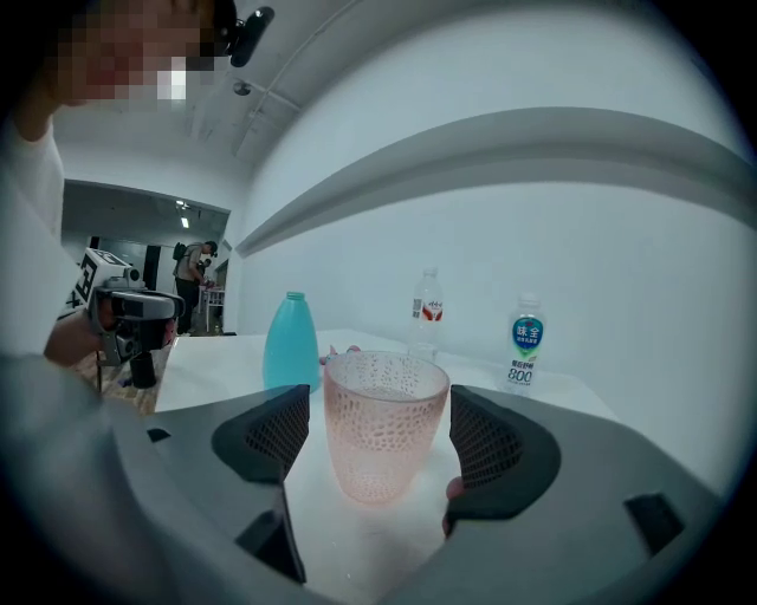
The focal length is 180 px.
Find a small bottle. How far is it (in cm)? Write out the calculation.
Location: (427, 301)
Endpoints: (413, 311), (441, 315)
Size in the image = √((441 - 413)² + (315 - 311)²) = 28 px
Actual size ≈ 6.1 cm
Distance from the camera = focal length · actual size / size in the image = 180 · 6.1 / 28 = 39.2 cm
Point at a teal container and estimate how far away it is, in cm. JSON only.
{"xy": [290, 359], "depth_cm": 20.9}
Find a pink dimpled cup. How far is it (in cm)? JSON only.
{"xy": [376, 388], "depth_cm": 10.7}
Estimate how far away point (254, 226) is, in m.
1.451
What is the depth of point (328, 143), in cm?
78.9
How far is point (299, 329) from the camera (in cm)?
21.8
